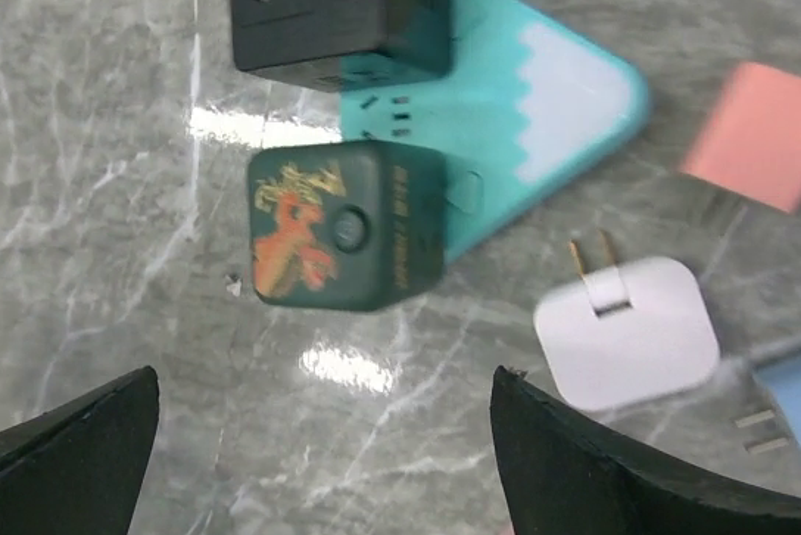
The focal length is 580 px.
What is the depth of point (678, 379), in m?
0.238
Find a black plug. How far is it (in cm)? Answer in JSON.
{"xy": [327, 27], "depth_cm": 17.6}
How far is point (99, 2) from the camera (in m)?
0.301
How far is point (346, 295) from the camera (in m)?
0.193
